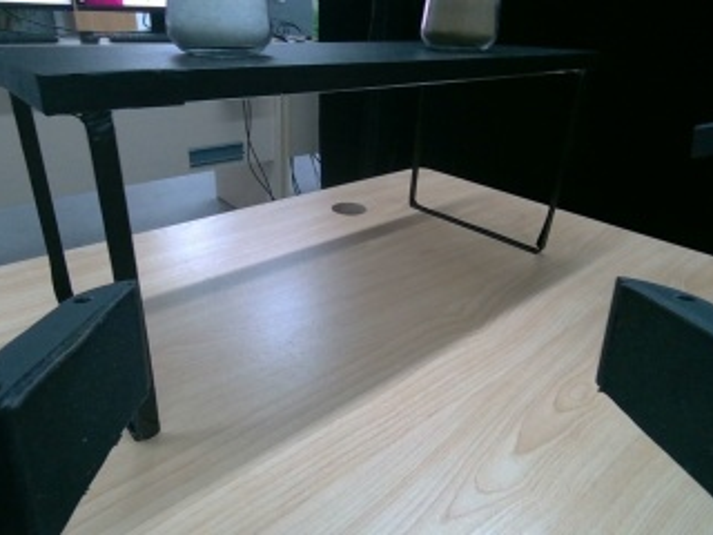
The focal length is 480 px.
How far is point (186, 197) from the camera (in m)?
2.550
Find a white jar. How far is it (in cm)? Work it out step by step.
Location: (217, 25)
Opposite edges: (168, 27), (270, 27)
Span in pixels = 270 - 168 = 102 px
Actual span ≈ 6.7 cm
Depth = focal length × actual span / span in pixels = 480 × 6.7 / 102 = 31.5 cm
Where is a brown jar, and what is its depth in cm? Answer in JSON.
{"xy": [460, 23], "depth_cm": 46.4}
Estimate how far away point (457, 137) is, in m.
1.469
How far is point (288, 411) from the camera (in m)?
0.360
